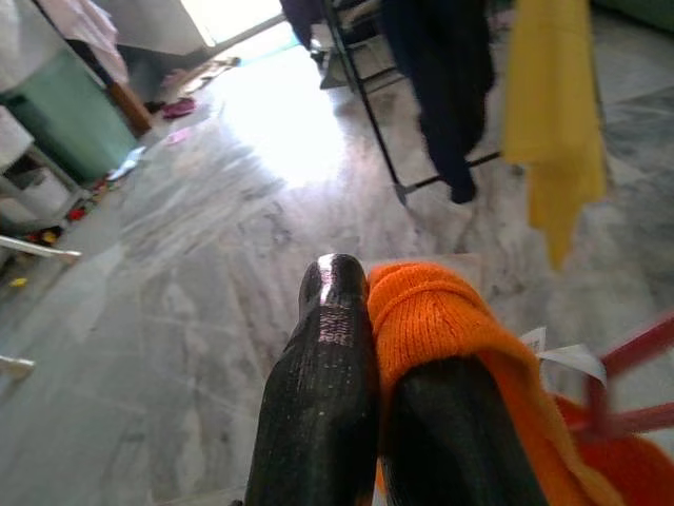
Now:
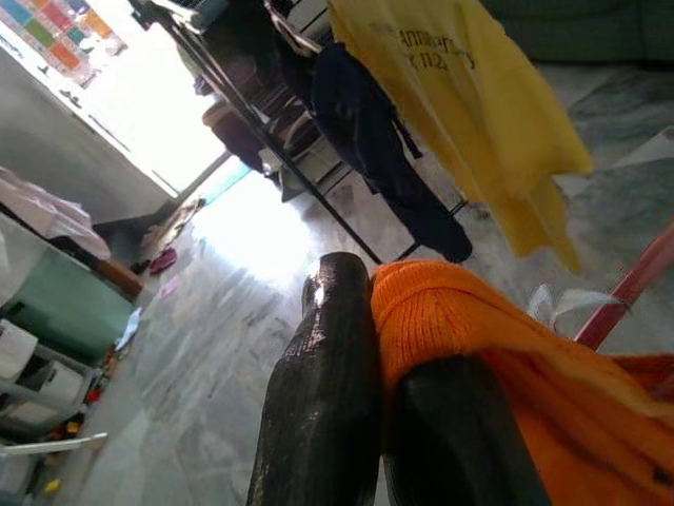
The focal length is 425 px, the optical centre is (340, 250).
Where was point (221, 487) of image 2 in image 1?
[173, 337]
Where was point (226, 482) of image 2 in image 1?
[179, 333]
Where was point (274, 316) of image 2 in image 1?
[272, 199]
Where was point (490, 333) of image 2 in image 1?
on the gripper
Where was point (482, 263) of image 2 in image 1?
[499, 219]
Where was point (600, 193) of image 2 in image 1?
[650, 191]
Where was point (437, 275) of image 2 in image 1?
on the gripper
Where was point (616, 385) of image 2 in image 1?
on the gripper
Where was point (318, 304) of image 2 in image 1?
on the gripper
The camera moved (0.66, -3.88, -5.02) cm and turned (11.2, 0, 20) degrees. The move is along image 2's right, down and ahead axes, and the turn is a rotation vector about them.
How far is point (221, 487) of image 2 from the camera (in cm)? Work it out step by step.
Same point in image 1: (173, 337)
Lens distortion: small
Corrected for the turn = (173, 337) rotated by (-11.2, 0, -20) degrees = (218, 484)
Disparity in x = 218 - 221 = -3 px, too small to triangulate
Estimated depth ≈ 112.8 cm
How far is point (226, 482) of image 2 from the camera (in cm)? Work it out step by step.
Same point in image 1: (179, 333)
Lens distortion: small
Corrected for the turn = (179, 333) rotated by (-11.2, 0, -20) degrees = (223, 478)
Disparity in y = 478 - 482 = -4 px, too small to triangulate
Estimated depth ≈ 112.9 cm
